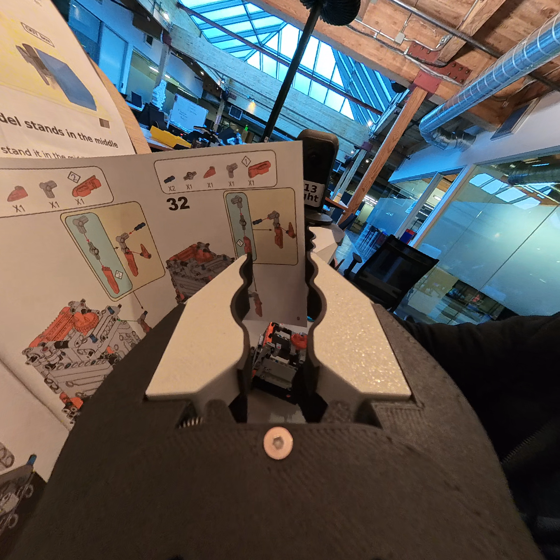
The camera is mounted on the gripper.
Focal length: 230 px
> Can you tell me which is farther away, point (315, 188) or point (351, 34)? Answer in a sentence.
Between point (351, 34) and point (315, 188), the one that lies farther from the camera is point (351, 34).
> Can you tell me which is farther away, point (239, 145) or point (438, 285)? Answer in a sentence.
Between point (438, 285) and point (239, 145), the one that lies farther from the camera is point (438, 285).
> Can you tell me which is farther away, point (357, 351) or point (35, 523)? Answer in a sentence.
Between point (35, 523) and point (357, 351), the one that lies farther from the camera is point (357, 351).
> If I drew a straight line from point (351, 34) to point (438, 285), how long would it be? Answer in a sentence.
The distance separating point (351, 34) and point (438, 285) is roughly 394.7 cm.
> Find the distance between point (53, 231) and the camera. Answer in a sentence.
The scene depth at point (53, 231) is 10.8 cm.
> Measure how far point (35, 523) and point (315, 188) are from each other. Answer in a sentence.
Taking depth into account, point (35, 523) and point (315, 188) are 28.9 cm apart.
